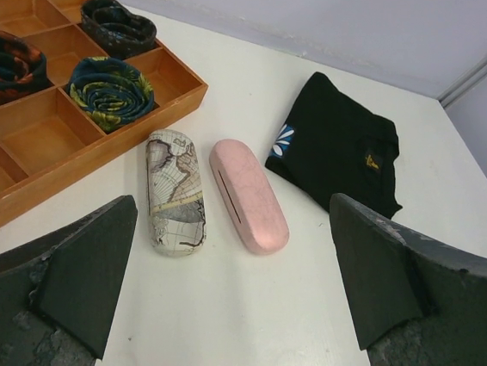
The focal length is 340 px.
Ignoring sideways offset, the black cloth at (333, 146) is ahead of the fingertips along the approach axis by 279 millimetres.
Relative to the jaws, the side-to-side position of the grey patterned case at (175, 193) is 63 millimetres to the left.
The lateral offset of the pink case at (253, 207) from the gripper fingertips is 23 millimetres to the right.
